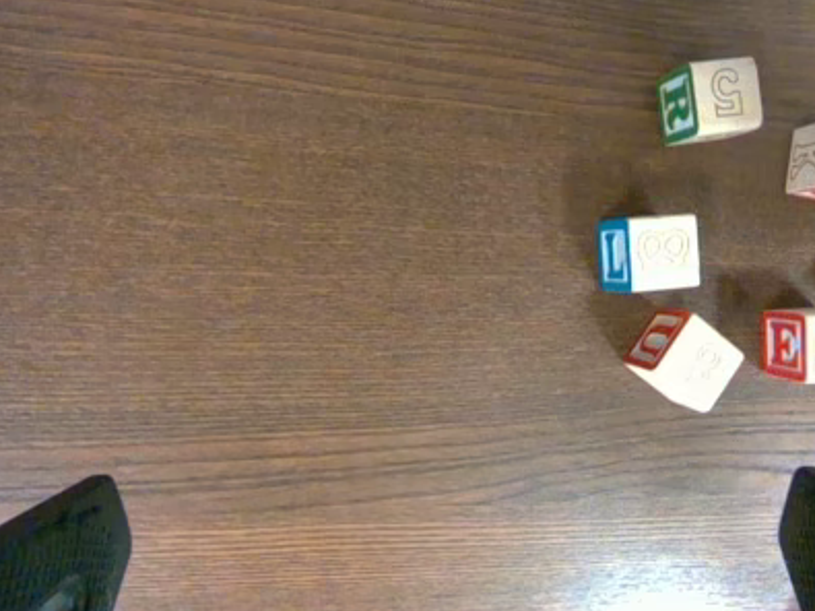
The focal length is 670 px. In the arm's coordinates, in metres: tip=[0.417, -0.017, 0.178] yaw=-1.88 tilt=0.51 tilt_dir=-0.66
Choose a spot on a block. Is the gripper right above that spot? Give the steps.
Block: at (686, 360)
Spot straight below the gripper: (372, 363)
Error right in the picture: about 0.125 m
Error up in the picture: about 0.002 m
Picture right, in the arm's axes = (cos(yaw), sin(yaw)) = (cos(-1.88), sin(-1.88)) = (-0.304, -0.953)
Picture up, in the arm's axes = (-sin(yaw), cos(yaw)) = (0.953, -0.304)
Move = error right * picture right + error up * picture up = 0.125 * (-0.304, -0.953) + 0.002 * (0.953, -0.304) = (-0.036, -0.120) m
Goal = tip + move = (0.417, -0.017) + (-0.036, -0.120) = (0.381, -0.137) m
Length of the move = sqrt((-0.036)^2 + (-0.120)^2) = 0.125 m
Lined up (within 0.02 m)? 0.125 >= 0.02, so no
